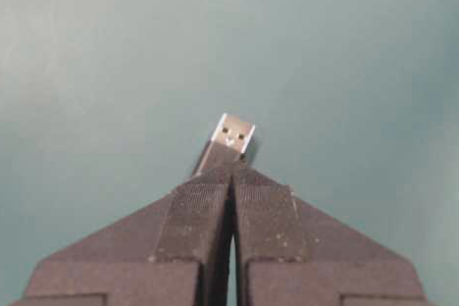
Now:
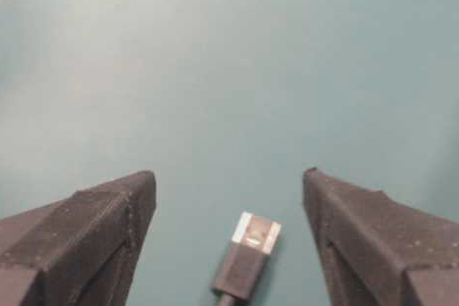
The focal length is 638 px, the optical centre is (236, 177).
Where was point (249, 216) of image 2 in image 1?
moved
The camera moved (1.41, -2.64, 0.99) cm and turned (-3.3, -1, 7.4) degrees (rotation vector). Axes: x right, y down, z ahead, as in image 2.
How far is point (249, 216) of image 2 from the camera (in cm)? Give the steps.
Same point in image 1: it moved, so can't triangulate
Depth by eye ~ 22.2 cm
